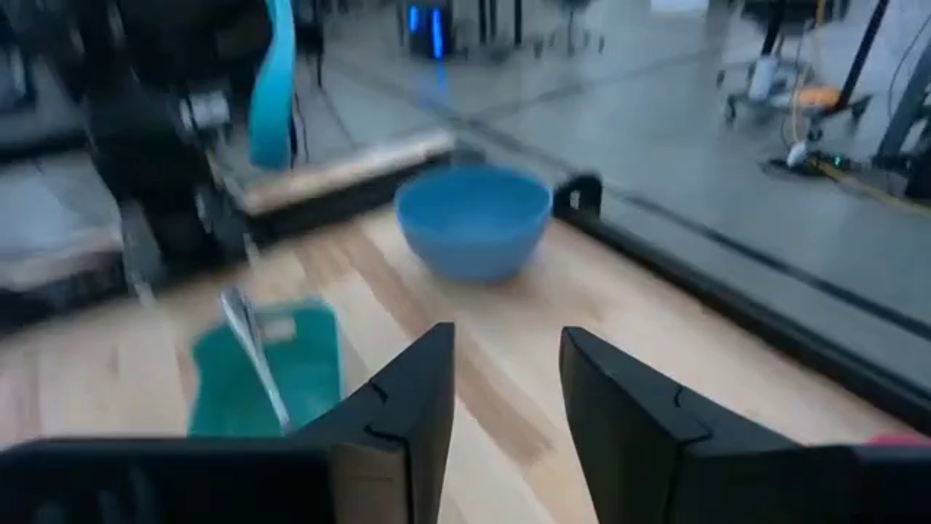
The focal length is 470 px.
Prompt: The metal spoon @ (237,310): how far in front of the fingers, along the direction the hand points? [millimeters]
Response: around 215 millimeters

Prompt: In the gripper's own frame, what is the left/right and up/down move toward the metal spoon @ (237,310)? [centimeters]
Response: left 17.8 centimeters; down 9.8 centimeters

